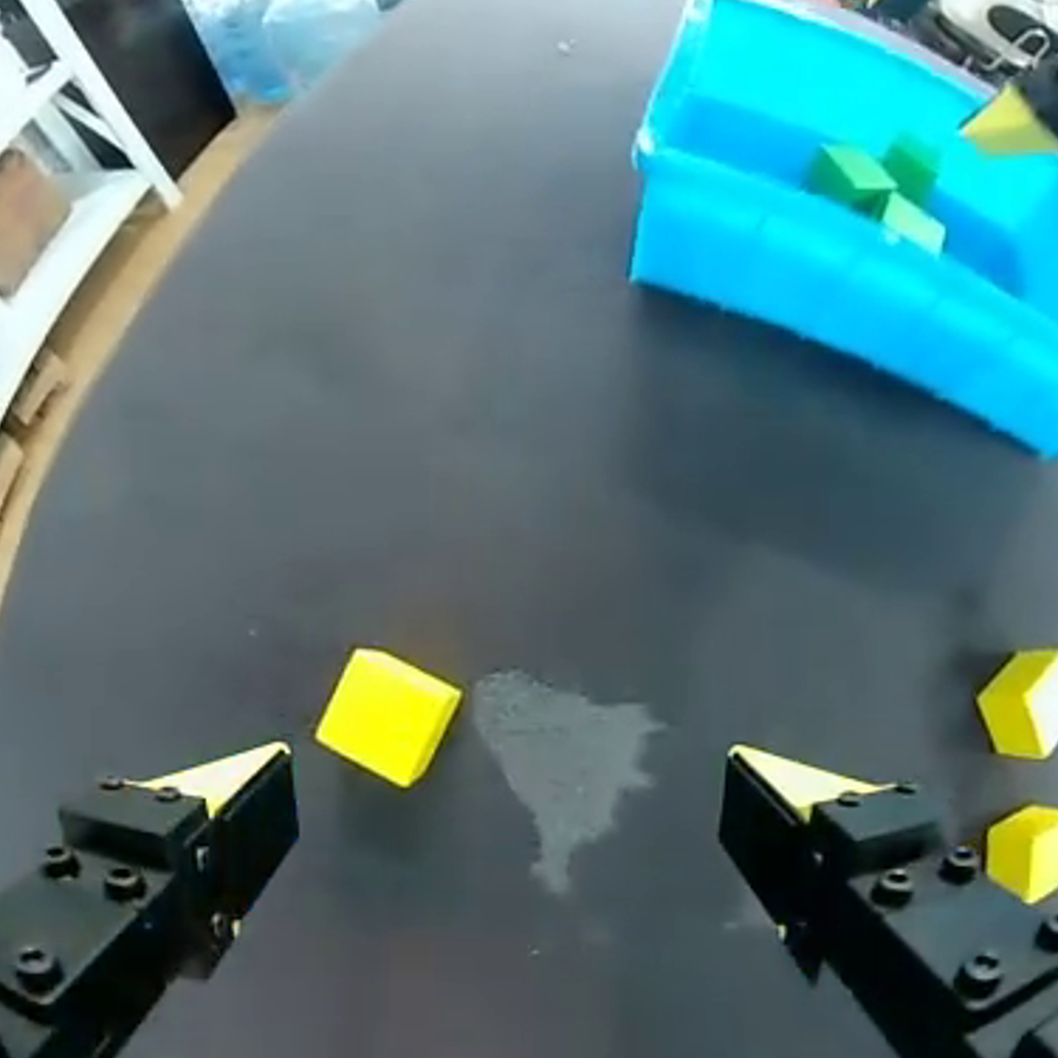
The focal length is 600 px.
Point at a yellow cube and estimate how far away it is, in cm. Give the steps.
Pixel: (387, 712)
Edge pixels: (337, 691), (438, 742)
Apparent span = √((438 - 337)² + (742 - 691)²) = 113 px
True span ≈ 3.2 cm
Depth = focal length × true span / apparent span = 600 × 3.2 / 113 = 17.0 cm
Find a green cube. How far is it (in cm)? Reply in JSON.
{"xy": [847, 173], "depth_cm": 19.1}
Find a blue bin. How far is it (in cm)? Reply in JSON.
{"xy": [952, 328], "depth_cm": 15.9}
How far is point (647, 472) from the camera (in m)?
0.20
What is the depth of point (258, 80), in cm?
112.2
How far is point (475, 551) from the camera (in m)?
0.20
